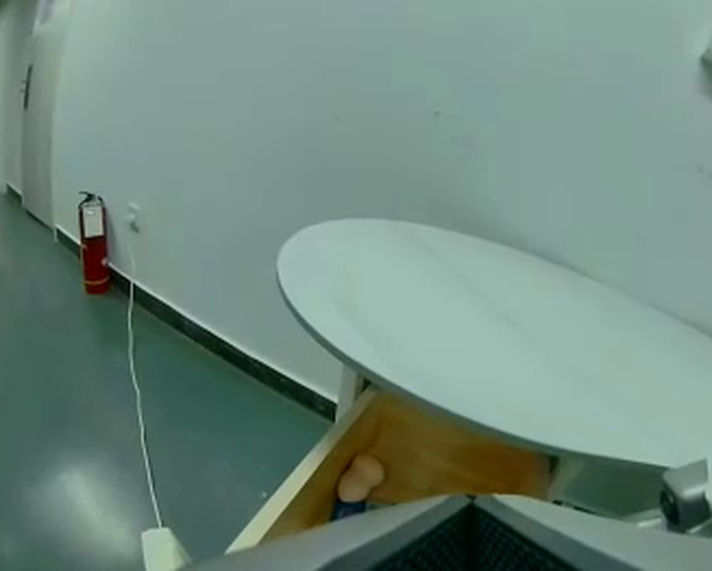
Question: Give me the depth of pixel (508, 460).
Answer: 0.340 m.

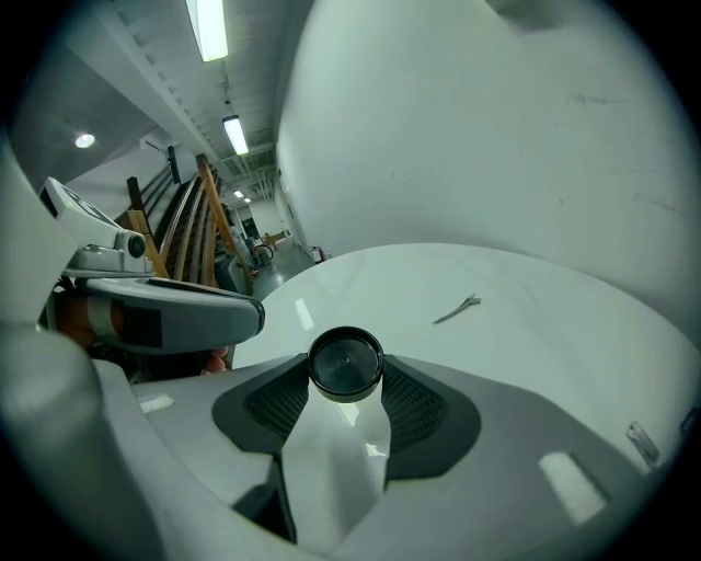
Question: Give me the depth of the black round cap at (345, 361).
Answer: 0.106 m.

